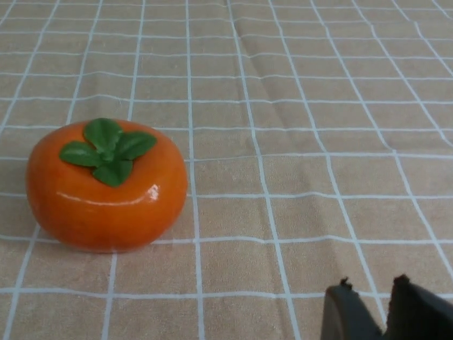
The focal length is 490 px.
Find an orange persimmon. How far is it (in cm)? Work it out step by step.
Location: (105, 186)
Opposite edges: (26, 189), (187, 180)
Apparent size = sqrt((187 - 26)^2 + (189 - 180)^2) = 161 px
True size: about 8.7 cm
Distance from the camera = focal length * true size / apparent size = 490 * 8.7 / 161 = 26.5 cm
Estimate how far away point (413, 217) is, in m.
0.312
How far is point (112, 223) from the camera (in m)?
0.250
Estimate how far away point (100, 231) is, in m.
0.253
